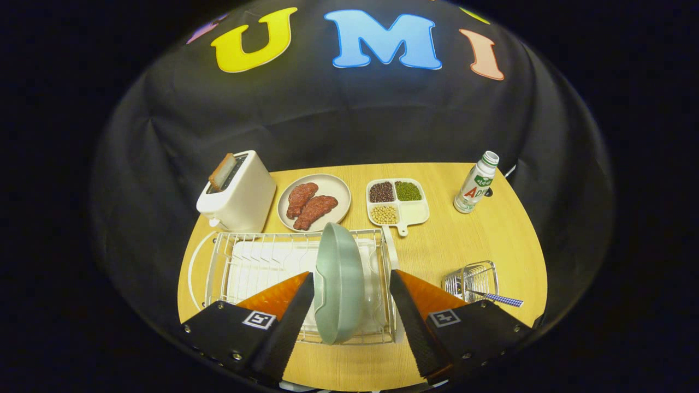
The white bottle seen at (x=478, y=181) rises 7.5 inches from the work surface.
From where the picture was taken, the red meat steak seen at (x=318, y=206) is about 17.1 inches away.
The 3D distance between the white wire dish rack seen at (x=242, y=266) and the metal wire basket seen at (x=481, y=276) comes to 21.8 inches.
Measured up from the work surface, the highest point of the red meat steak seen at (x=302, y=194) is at 0.9 inches.
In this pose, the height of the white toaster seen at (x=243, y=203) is 6.6 inches.
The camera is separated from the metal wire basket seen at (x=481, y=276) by 11.4 inches.
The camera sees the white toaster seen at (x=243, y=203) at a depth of 13.1 inches.
